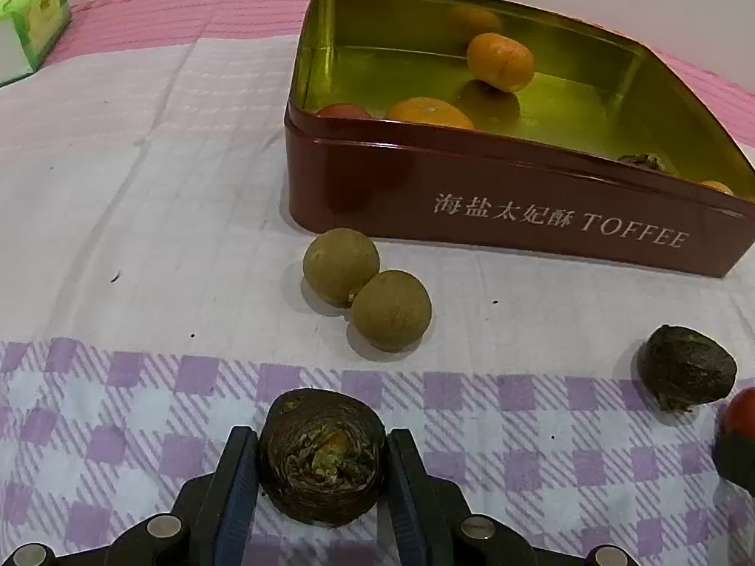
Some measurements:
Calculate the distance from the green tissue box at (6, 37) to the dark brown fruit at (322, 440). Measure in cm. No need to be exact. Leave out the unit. 37
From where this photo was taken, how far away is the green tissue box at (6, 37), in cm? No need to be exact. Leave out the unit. 23
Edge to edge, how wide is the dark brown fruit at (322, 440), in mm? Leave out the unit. 31
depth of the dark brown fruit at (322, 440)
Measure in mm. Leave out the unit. 108
